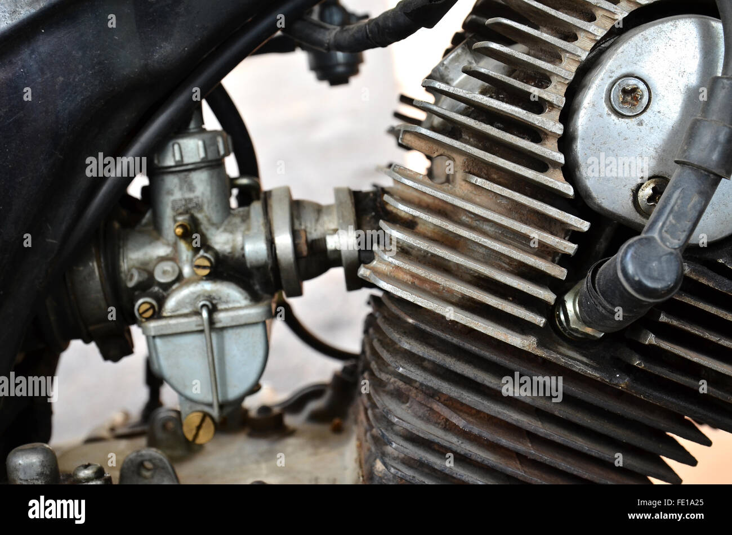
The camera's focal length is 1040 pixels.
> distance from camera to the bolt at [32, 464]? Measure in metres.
0.382 m.
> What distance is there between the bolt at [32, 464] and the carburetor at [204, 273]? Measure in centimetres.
9.5 cm.
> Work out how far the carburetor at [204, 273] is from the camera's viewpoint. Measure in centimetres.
40.0 cm.
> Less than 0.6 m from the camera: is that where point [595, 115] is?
Yes.
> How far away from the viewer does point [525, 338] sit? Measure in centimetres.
37.1 cm.
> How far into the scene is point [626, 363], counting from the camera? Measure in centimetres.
38.9 cm.
